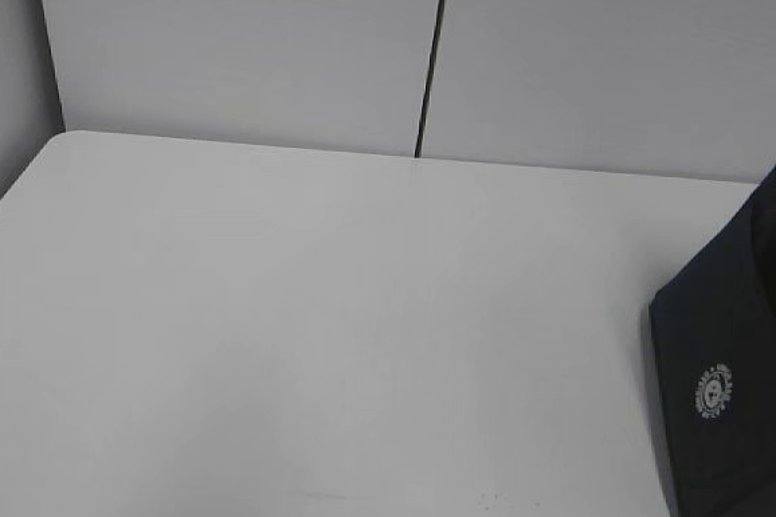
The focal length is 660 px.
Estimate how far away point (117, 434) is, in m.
0.38
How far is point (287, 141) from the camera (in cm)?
61.3
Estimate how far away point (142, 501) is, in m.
0.35
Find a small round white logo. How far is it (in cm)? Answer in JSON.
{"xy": [714, 387], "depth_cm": 37.0}
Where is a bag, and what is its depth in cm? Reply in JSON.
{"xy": [712, 314], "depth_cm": 39.5}
